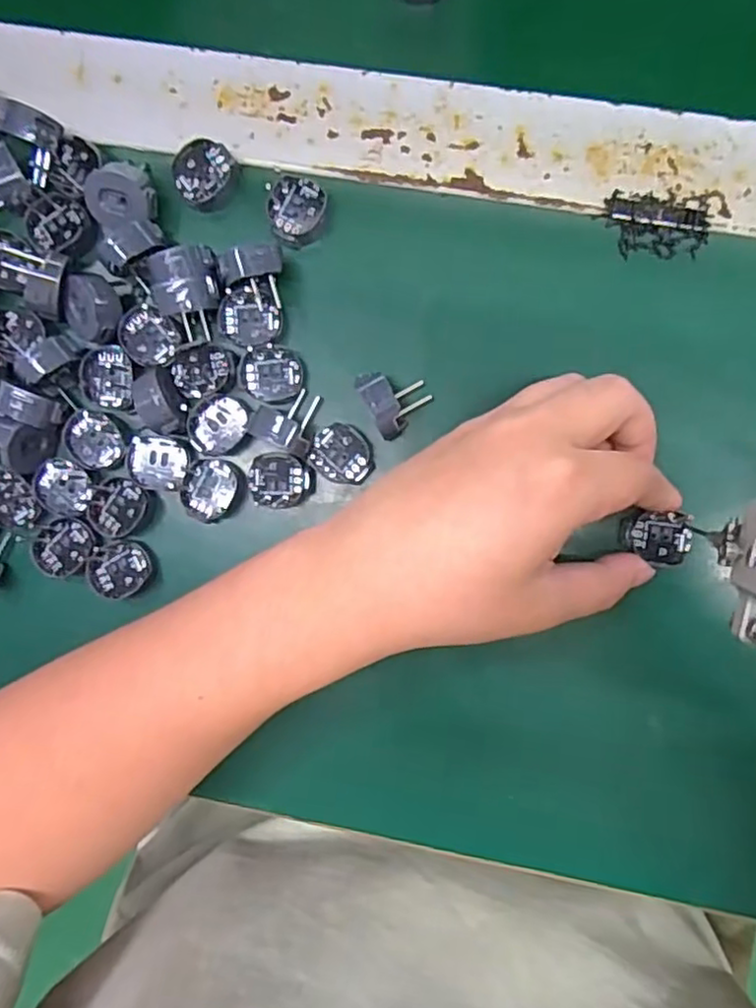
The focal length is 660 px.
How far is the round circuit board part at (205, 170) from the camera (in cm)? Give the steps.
Edges: (204, 138), (204, 211)
Real size ≈ 3.3 cm
Size in pixels = 211 - 138 = 73 px
Distance from the camera = focal length * real size / size in pixels = 660 * 3.3 / 73 = 29.8 cm
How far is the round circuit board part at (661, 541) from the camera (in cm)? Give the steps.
Edges: (618, 533), (695, 533)
Real size ≈ 3.4 cm
Size in pixels = 695 - 618 = 77 px
Distance from the camera = focal length * real size / size in pixels = 660 * 3.4 / 77 = 29.1 cm
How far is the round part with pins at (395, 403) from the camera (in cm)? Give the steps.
Edges: (365, 376), (397, 438)
Real size ≈ 3.1 cm
Size in pixels = sqrt((397 - 365)^2 + (438 - 376)^2) = 70 px
Distance from the camera = focal length * real size / size in pixels = 660 * 3.1 / 70 = 29.2 cm
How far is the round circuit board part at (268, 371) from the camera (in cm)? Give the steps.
Edges: (238, 375), (306, 375)
Real size ≈ 3.1 cm
Size in pixels = 306 - 238 = 68 px
Distance from the camera = focal length * real size / size in pixels = 660 * 3.1 / 68 = 30.1 cm
